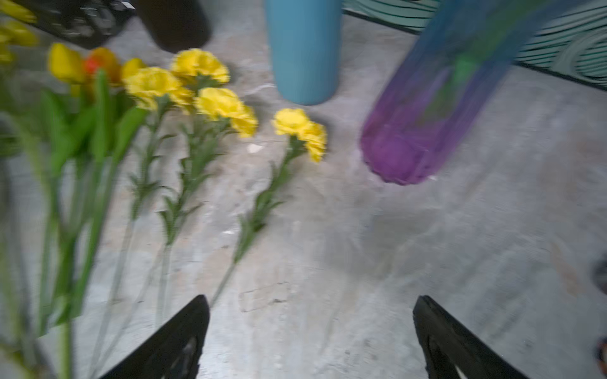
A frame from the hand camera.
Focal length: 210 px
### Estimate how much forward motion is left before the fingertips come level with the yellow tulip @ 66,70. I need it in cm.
approximately 25.1 centimeters

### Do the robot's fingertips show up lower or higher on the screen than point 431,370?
higher

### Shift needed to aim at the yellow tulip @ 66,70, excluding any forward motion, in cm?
left by 32.4 centimeters, up by 9.2 centimeters

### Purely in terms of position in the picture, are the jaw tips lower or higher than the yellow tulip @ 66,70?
lower

